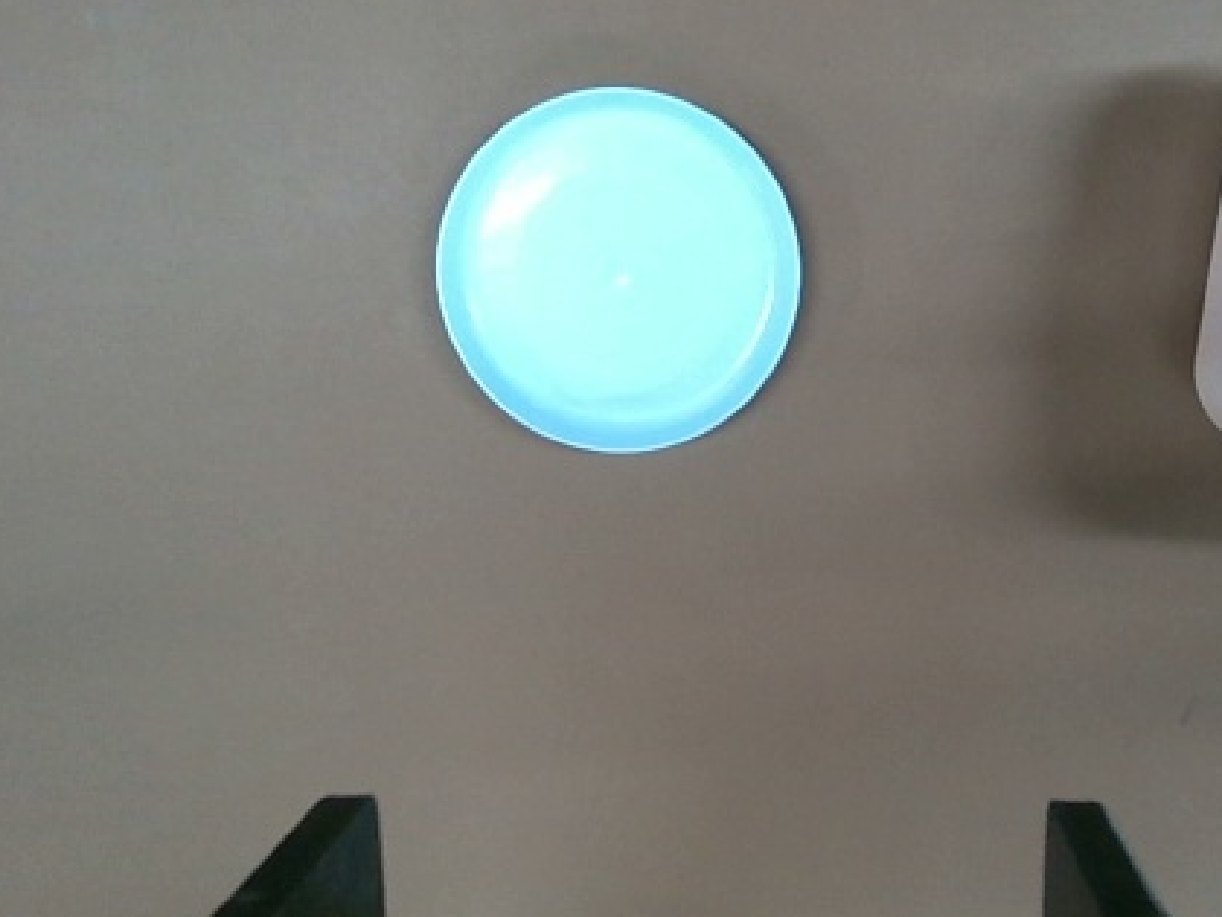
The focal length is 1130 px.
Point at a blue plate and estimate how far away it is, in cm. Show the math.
Position in the image: (615, 237)
Edges: (618, 88), (618, 452)
Apparent size = 452 - 88 = 364 px
True size ≈ 18.6 cm
Depth = focal length * true size / apparent size = 1130 * 18.6 / 364 = 57.7 cm
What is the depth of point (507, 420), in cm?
60.6
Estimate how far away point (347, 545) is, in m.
0.612
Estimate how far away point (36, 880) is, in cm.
63.1
